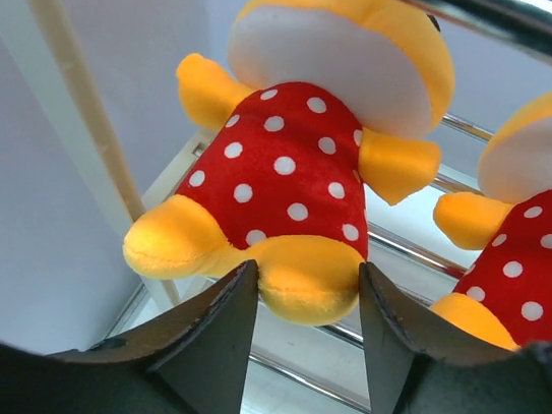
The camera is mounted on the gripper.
- finger-to-red dotted dress @ (277,175) gap: 3.8 centimeters
- sideways offset of the toy @ (328,107) from fingertips: right: 0.6 centimeters
- distance from camera to the toy @ (328,107): 17.1 centimeters
